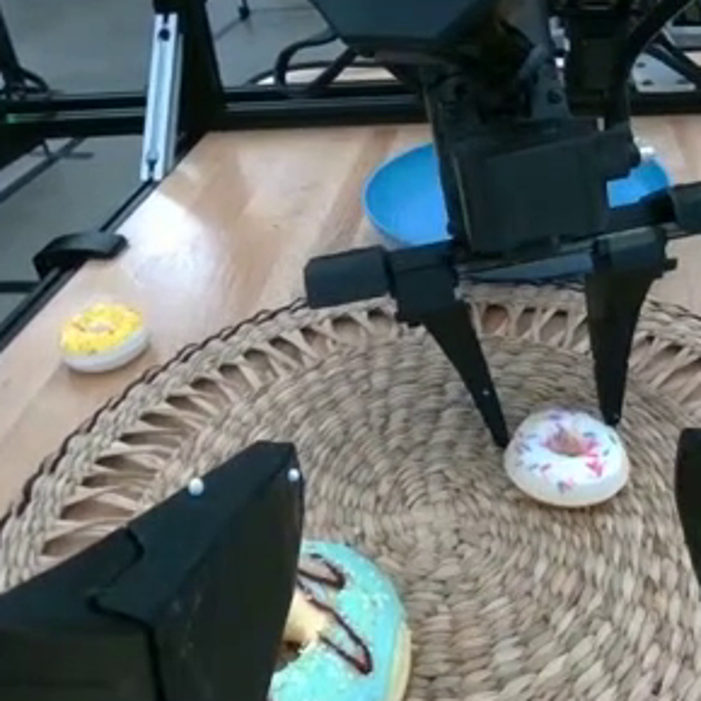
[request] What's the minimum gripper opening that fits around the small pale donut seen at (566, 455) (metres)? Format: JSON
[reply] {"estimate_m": 0.047}
